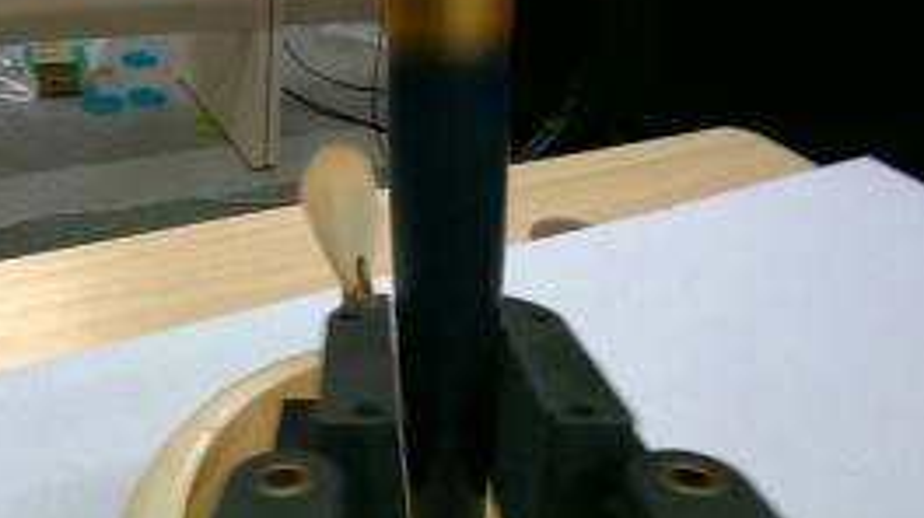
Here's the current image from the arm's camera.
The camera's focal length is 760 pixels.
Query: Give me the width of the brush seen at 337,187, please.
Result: About 1.1cm
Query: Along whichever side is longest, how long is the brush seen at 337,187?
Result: About 2.4cm
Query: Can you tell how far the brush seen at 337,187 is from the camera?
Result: About 13.3cm
